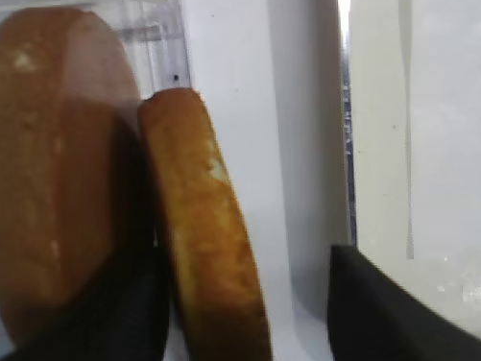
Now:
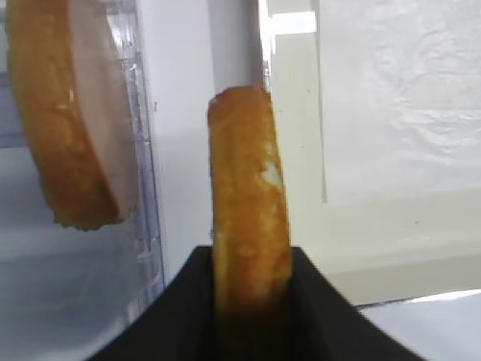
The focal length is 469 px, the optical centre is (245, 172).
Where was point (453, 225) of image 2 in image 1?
out of view
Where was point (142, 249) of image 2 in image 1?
hidden
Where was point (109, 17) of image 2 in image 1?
[150, 45]
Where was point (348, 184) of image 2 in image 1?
[438, 235]
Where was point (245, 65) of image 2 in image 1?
[315, 97]
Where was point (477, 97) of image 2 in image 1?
out of view
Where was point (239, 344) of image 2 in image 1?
moved
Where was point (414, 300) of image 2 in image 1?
out of view
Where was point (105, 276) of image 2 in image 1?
hidden
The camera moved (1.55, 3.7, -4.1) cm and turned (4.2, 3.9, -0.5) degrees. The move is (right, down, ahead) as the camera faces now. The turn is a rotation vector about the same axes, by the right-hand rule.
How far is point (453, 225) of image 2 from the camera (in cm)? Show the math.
Match in image 1: out of view, so can't triangulate
Depth ~ 26.5 cm
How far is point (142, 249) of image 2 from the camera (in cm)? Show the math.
Match in image 1: hidden, so can't triangulate
Depth ~ 24.2 cm
